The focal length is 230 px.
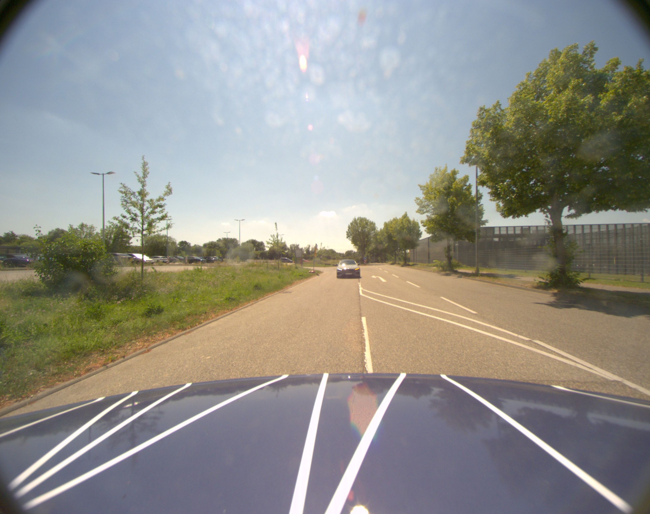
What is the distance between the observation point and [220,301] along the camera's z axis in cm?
820

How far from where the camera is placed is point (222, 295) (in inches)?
360

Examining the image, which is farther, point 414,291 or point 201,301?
point 414,291

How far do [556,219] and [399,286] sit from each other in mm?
7048

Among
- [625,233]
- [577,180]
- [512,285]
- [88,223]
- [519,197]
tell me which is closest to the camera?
[577,180]

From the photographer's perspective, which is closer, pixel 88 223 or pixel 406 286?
pixel 406 286

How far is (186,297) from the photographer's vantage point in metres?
8.14

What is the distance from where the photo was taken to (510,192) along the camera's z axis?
1116 centimetres

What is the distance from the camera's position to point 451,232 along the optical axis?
60.9 feet

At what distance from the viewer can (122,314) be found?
579 cm

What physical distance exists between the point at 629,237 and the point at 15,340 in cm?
6969

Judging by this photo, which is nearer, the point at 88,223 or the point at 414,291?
the point at 414,291

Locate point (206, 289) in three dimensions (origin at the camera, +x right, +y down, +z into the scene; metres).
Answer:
(-4.98, 1.23, 9.46)

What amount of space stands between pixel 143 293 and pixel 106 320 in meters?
2.13

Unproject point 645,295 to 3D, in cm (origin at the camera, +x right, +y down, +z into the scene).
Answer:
(1186, 134, 848)

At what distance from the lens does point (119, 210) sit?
7858 mm

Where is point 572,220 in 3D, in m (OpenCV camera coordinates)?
(10.26, -1.62, 9.50)

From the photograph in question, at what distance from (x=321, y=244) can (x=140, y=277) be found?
40.4 meters

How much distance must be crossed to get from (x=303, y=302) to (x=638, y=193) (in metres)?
11.2

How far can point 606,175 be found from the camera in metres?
7.88

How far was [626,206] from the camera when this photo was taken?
7093 mm

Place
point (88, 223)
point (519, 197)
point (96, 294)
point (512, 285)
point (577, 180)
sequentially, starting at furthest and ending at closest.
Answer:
point (88, 223), point (512, 285), point (519, 197), point (577, 180), point (96, 294)

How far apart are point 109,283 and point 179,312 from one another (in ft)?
9.71
